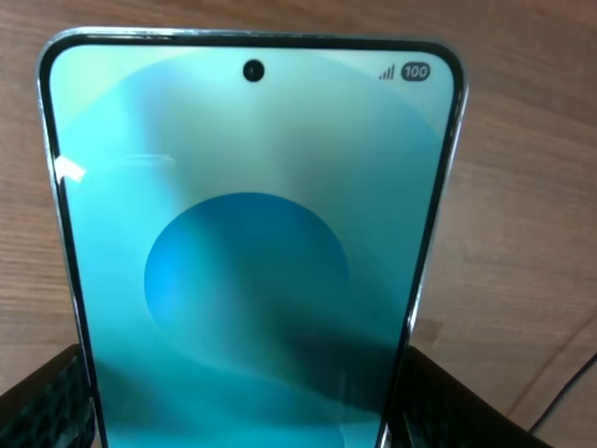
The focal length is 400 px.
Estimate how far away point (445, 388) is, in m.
0.075
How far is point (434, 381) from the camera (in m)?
0.078
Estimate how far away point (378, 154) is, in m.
0.071
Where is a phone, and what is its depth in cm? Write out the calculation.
Location: (251, 147)
Endpoints: (62, 237), (430, 237)
Apparent span = 430 - 62 = 368 px
Actual span ~ 7.0 cm
Distance from the camera = focal length * actual span / apparent span = 400 * 7.0 / 368 = 7.6 cm
